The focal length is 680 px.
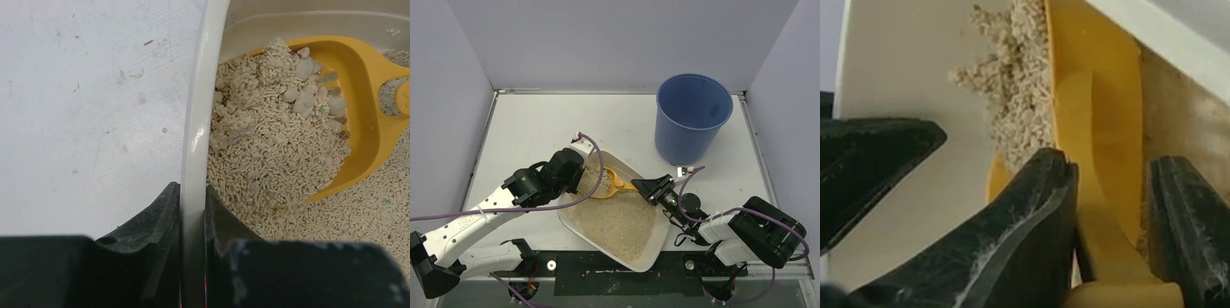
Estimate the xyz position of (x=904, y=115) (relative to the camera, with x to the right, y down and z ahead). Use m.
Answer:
(-0.053, -0.018, 0.317)

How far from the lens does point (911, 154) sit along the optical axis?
1.037 ft

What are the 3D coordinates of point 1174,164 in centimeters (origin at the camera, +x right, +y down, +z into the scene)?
(2.9, 0.2, 13.1)

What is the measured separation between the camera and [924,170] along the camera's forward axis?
1.088 feet

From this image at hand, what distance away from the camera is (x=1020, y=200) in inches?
4.48

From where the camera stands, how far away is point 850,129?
0.306m

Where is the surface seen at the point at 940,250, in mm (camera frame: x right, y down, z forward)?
(-11, 12, 94)

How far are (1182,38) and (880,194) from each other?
227 mm

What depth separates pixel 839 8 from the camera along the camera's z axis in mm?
764

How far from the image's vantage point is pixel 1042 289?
0.096 metres

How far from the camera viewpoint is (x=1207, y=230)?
0.096 metres

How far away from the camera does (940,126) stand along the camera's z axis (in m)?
0.321

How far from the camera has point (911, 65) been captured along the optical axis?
30.2cm
